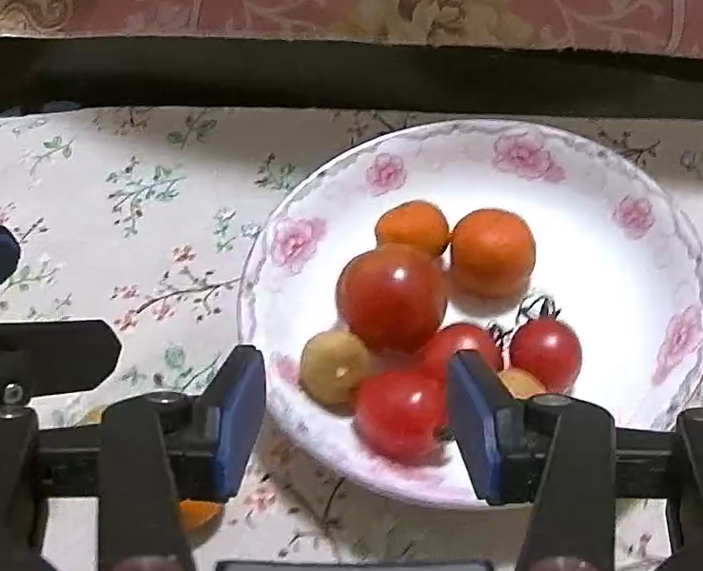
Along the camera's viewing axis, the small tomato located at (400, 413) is 233 millimetres out.
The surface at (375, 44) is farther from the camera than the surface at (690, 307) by 90 millimetres.
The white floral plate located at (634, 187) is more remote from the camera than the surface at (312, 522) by 39 millimetres.
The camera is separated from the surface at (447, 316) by 288 millimetres.
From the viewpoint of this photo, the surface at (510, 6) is 303 millimetres away.
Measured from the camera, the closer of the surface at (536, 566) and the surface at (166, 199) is the surface at (536, 566).
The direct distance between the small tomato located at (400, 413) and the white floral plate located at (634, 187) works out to 143 millimetres.
